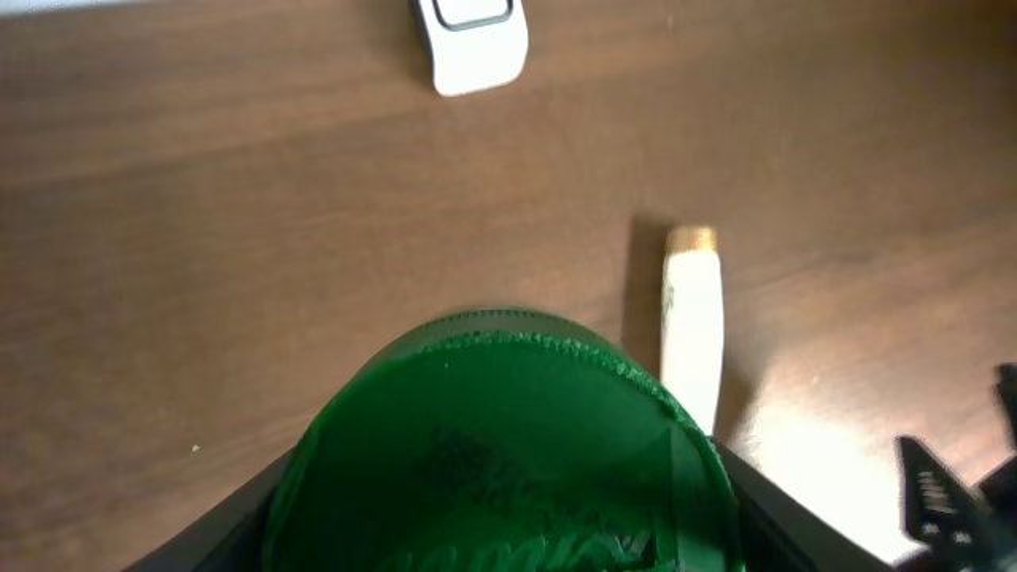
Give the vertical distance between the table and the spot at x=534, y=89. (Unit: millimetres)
0 mm.
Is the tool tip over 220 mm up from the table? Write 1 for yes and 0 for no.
1.
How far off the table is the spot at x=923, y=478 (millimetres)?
167 mm.
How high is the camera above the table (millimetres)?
465 mm.
